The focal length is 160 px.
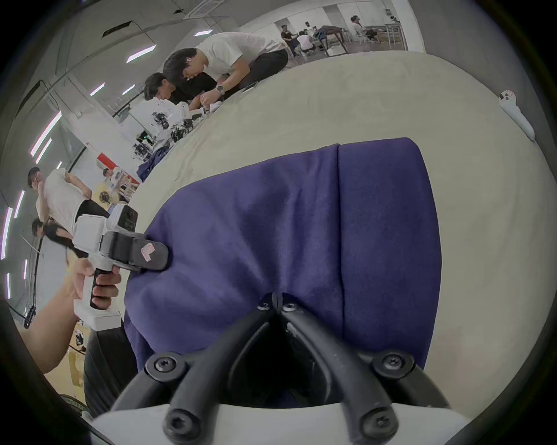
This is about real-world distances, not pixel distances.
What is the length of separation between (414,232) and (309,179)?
88mm

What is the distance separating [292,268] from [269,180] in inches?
3.05

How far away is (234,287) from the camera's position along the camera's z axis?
11.6 cm

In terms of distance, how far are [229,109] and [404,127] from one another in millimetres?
600

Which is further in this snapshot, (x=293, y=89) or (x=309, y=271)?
(x=293, y=89)

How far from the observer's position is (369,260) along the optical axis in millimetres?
90

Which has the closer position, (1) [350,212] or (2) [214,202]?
(1) [350,212]

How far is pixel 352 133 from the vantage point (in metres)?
0.17

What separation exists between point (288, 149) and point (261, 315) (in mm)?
193

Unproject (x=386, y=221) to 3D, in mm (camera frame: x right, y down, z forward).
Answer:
(70, -1, 93)

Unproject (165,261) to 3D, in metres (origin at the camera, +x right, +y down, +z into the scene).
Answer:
(-0.140, 0.047, 0.171)

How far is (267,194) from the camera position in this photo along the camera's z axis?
13.7cm

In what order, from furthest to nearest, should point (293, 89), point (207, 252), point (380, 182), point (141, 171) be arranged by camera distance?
point (141, 171) → point (293, 89) → point (207, 252) → point (380, 182)

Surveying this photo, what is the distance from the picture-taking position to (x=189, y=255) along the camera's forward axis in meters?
0.15

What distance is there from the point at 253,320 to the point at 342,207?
0.09 m

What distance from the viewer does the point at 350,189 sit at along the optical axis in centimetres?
11.2

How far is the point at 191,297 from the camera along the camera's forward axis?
0.12m

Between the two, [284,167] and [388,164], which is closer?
[388,164]

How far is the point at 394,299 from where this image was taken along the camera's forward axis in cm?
7.4

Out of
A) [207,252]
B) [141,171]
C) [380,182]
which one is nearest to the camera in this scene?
[380,182]

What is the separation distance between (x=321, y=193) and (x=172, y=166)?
594 millimetres

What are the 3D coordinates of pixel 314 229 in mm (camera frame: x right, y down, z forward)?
(24, 4, 111)

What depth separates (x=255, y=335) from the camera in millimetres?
71
